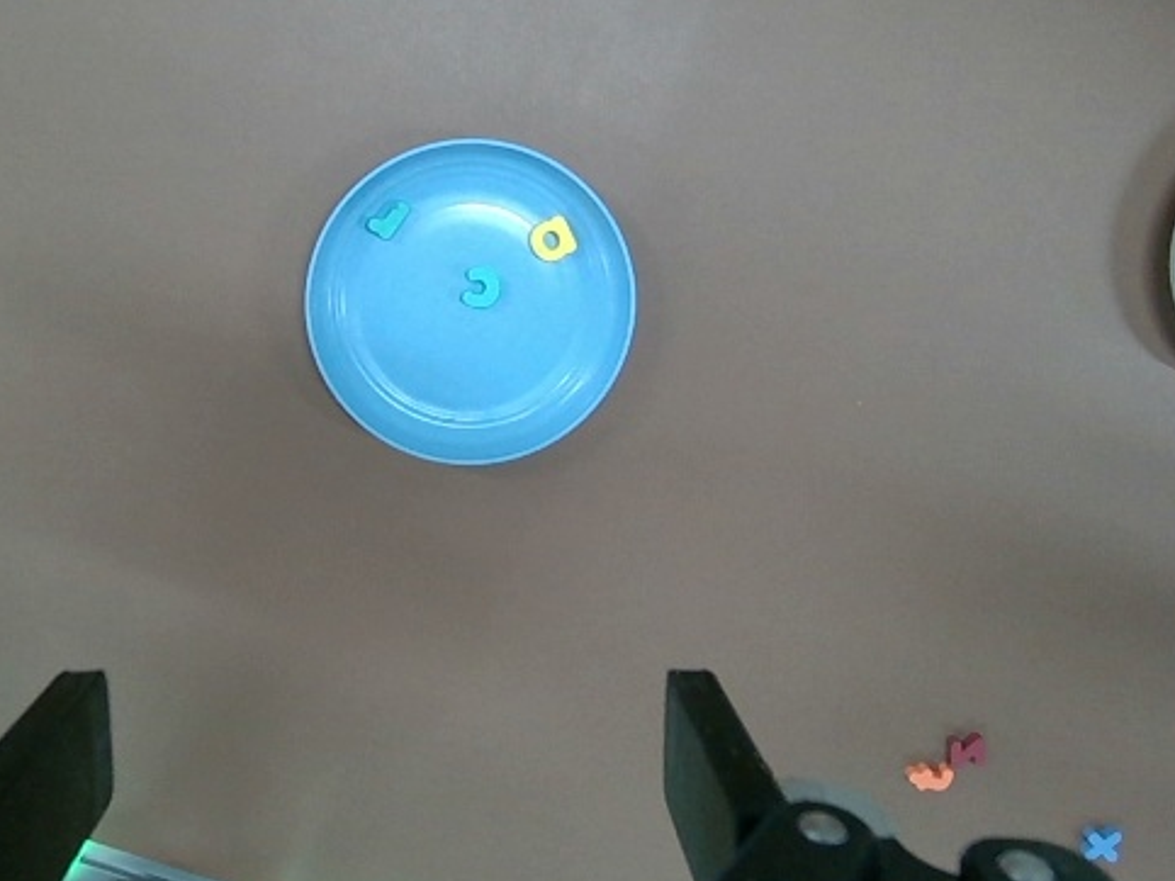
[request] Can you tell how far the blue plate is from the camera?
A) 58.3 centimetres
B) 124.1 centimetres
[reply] A)
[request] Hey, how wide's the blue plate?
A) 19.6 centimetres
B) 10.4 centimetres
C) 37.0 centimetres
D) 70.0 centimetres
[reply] A)
